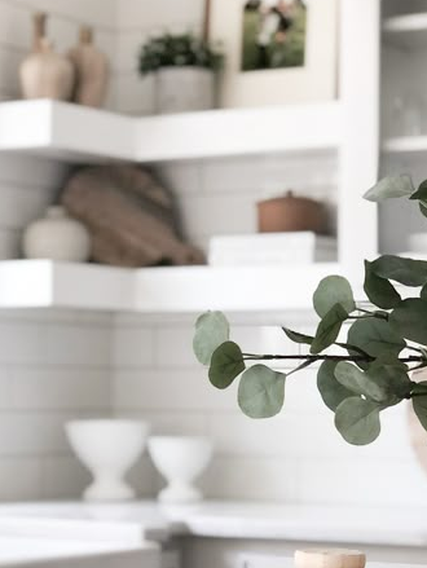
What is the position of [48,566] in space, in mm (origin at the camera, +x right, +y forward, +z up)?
(-321, 3136, -549)

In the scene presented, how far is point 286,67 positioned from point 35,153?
28.5 inches

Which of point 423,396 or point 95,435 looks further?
point 95,435

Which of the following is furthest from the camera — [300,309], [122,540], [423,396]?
[300,309]

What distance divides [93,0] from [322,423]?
1415 mm

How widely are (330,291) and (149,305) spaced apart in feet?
10.1

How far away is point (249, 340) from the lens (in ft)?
14.9

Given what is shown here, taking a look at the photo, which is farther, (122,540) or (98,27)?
(98,27)

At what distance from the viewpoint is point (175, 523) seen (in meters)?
3.71

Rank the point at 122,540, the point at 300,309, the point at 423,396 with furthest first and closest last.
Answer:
1. the point at 300,309
2. the point at 122,540
3. the point at 423,396

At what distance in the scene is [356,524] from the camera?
11.8 feet

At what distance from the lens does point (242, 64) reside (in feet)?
15.0

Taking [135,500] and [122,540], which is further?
[135,500]

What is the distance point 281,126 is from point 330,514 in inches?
41.0

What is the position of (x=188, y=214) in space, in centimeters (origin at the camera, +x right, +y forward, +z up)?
(-7, 465, 20)

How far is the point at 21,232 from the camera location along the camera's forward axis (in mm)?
4476

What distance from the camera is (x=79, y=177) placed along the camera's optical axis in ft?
14.9

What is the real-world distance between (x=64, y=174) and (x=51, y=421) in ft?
2.30

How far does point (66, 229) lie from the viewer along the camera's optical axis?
4.37m

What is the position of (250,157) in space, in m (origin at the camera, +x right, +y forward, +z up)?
(0.10, 4.53, 0.35)

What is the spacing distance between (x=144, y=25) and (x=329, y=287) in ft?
11.7

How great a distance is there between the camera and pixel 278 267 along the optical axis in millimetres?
4209

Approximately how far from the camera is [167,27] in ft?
15.6
